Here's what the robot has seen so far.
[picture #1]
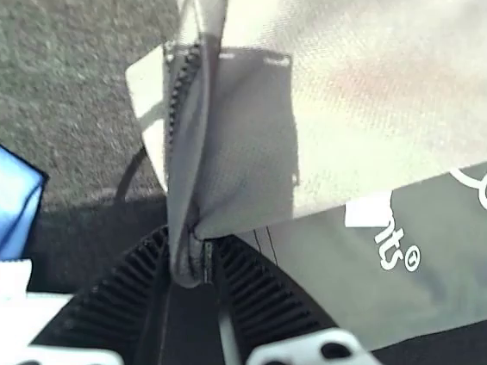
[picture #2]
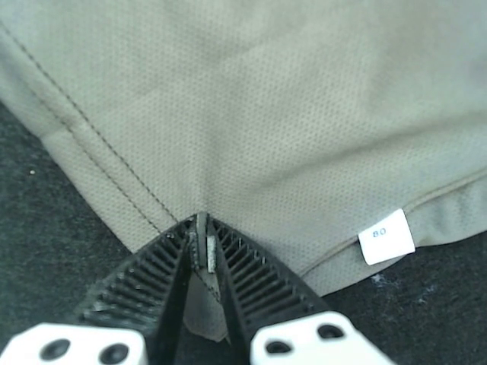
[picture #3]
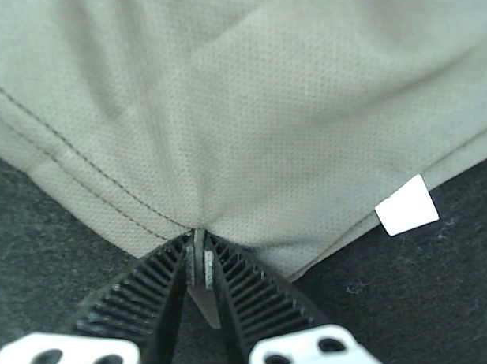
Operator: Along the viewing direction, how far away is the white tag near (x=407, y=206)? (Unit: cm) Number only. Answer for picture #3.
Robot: 15
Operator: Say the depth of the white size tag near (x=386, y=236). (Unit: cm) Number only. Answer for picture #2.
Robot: 15
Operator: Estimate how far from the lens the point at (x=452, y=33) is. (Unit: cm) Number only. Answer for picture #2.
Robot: 14
